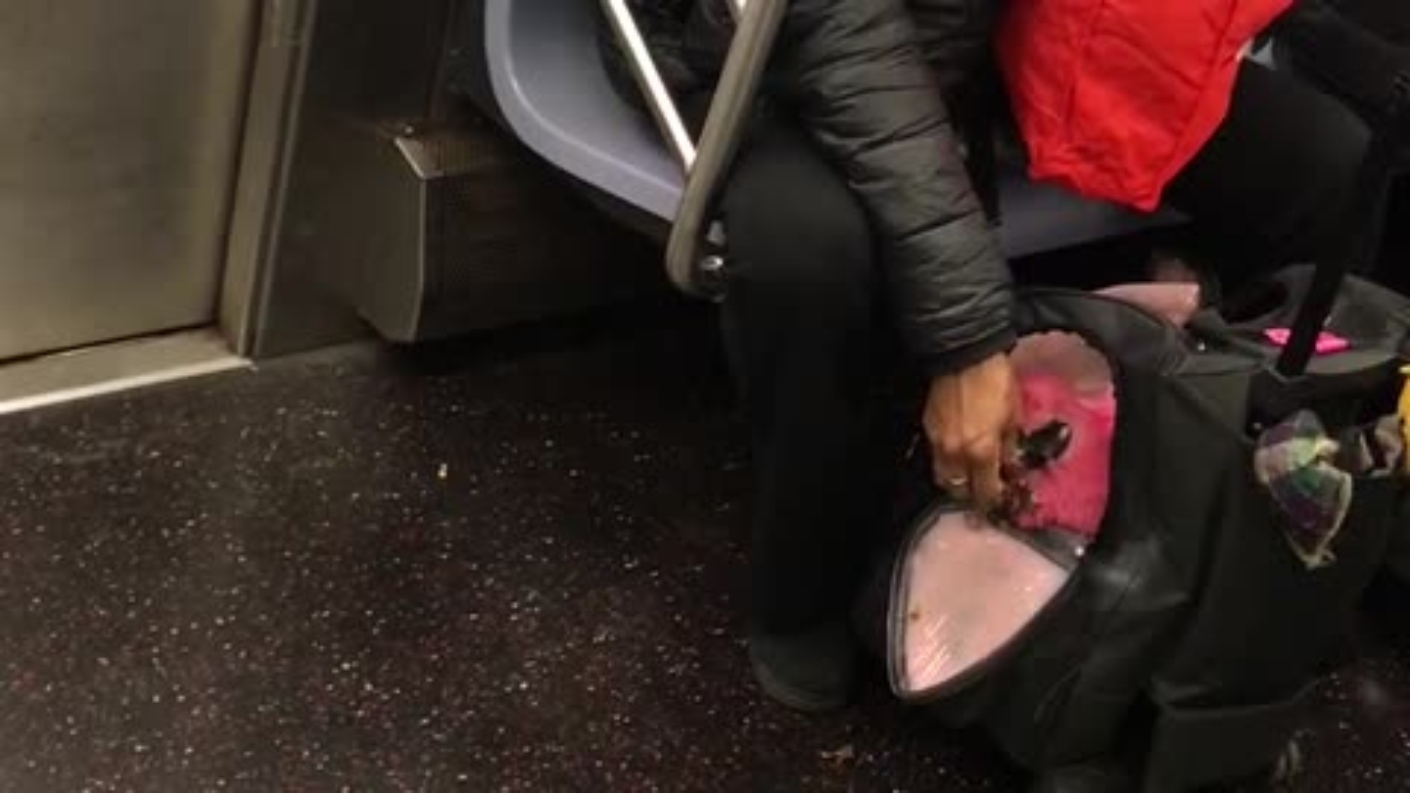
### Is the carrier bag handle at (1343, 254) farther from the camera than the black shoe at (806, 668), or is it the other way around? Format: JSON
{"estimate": "black shoe"}

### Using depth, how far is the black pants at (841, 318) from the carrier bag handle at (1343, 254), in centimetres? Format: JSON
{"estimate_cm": 46.7}

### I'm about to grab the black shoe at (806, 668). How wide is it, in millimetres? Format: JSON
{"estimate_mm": 111}

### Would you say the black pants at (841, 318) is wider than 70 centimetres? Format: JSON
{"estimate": false}

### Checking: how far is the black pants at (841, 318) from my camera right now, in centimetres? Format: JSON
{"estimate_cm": 257.8}

